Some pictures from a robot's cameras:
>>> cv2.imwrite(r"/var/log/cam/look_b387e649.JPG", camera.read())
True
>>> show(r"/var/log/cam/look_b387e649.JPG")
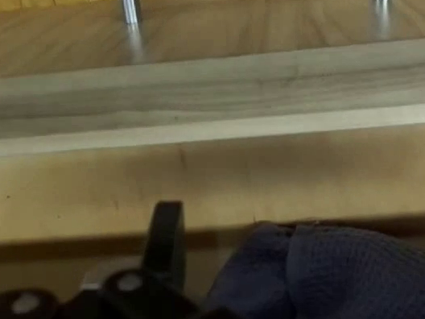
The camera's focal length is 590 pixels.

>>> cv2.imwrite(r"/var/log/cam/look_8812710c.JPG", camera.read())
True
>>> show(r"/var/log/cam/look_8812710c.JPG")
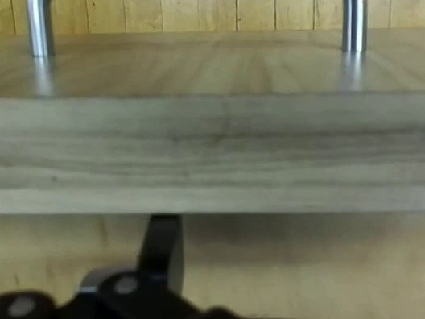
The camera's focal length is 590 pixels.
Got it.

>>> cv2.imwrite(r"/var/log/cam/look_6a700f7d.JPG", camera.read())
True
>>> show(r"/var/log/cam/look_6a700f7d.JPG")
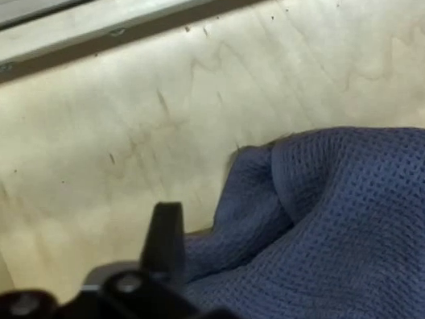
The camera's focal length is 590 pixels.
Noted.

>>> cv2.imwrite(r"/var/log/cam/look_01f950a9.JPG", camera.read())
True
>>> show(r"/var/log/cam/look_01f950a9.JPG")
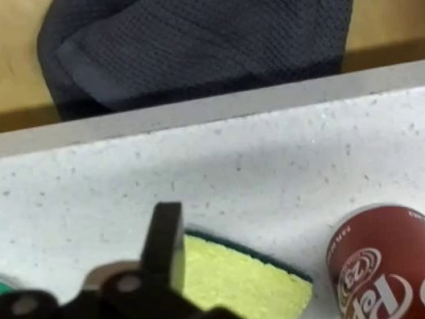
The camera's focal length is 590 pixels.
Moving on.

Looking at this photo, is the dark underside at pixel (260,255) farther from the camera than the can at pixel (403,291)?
yes
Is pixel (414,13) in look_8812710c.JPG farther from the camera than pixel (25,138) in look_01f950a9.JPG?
no
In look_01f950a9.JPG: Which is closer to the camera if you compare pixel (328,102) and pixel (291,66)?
pixel (328,102)
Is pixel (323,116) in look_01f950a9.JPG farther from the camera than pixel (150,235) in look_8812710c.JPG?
yes
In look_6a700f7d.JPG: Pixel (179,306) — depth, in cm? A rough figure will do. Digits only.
11
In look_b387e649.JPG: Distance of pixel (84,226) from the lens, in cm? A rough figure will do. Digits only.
33
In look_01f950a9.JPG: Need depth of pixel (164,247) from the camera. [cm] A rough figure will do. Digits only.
13
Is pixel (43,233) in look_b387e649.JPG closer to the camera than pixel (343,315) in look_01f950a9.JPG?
no
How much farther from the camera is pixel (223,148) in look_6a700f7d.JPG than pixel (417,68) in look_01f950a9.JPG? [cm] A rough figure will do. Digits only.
7
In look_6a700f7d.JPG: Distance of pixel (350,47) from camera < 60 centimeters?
yes
